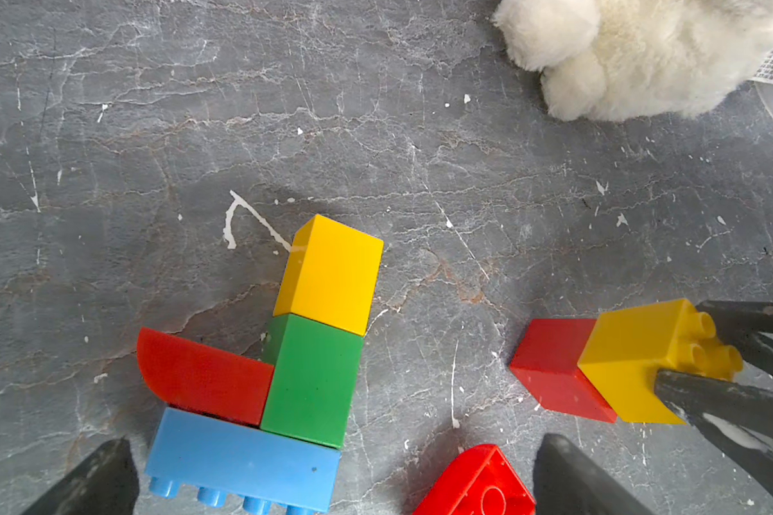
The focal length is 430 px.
In a photo editor, should I drag the yellow brick at (332, 271) left or right to bring it horizontally closer to the curved red brick at (199, 373)?
Answer:
left
For someone standing across from the camera and looking straight back at it, is the curved red brick at (199, 373) to the left or right of the yellow brick at (332, 271)?
Answer:
right
